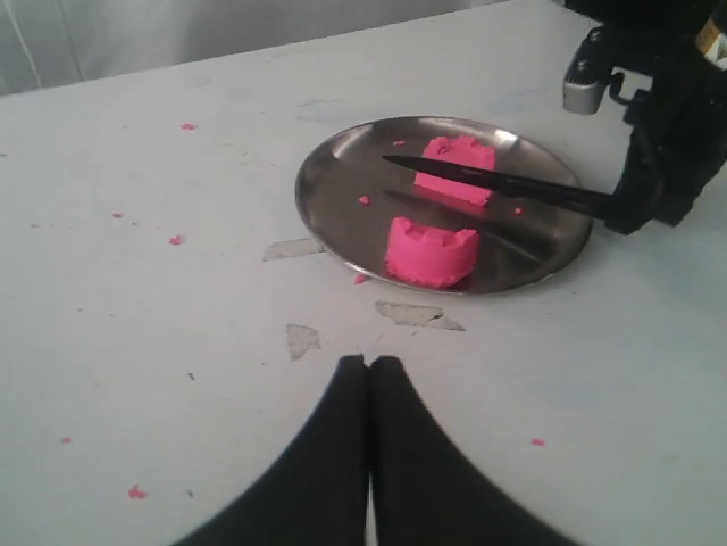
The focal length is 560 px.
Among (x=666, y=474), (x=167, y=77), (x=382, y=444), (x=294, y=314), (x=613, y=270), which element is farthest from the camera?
(x=167, y=77)

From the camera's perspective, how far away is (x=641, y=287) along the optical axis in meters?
0.437

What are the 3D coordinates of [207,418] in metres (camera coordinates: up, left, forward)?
(-0.101, 0.091, 0.332)

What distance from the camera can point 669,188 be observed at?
15.11 inches

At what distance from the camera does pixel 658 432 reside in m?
0.342

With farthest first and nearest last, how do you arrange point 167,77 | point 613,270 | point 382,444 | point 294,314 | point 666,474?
point 167,77, point 613,270, point 294,314, point 666,474, point 382,444

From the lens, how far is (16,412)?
1.064 ft

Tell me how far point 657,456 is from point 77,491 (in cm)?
32.2

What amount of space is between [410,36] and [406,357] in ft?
1.888

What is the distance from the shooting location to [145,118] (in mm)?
592

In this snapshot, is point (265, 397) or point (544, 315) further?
point (544, 315)

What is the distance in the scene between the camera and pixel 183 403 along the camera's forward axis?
13.33 inches

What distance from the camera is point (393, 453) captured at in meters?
0.080

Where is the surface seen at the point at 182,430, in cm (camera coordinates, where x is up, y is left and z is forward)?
(-10.6, 10.4, 32.5)

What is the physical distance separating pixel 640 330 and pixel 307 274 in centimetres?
24.6

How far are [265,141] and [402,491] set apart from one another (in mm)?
534

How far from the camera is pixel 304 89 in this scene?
0.672 meters

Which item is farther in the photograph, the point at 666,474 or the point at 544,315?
the point at 544,315

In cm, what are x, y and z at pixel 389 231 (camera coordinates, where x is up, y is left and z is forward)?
(1.4, -2.3, 47.2)

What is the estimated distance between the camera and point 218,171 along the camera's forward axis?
20.82 inches

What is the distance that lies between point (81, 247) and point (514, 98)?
0.495 metres

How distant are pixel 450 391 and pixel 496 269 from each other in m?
0.121

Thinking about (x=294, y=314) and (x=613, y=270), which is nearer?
(x=294, y=314)
